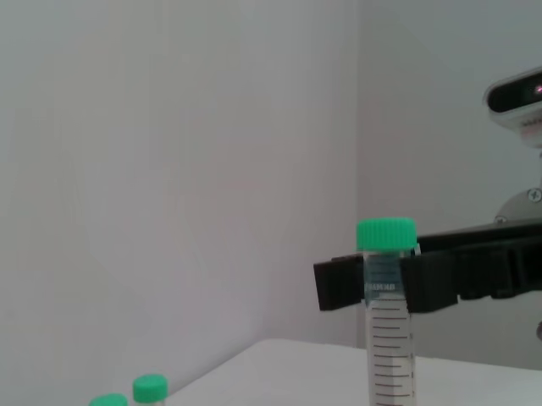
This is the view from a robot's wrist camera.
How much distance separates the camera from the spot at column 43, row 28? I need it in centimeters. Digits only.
44.2
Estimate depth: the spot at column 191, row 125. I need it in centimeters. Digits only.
60.9
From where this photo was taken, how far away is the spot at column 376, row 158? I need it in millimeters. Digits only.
1004
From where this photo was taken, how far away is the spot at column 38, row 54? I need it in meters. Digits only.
0.439
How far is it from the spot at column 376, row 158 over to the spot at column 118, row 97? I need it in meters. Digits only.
0.609
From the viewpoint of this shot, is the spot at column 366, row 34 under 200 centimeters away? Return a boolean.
True
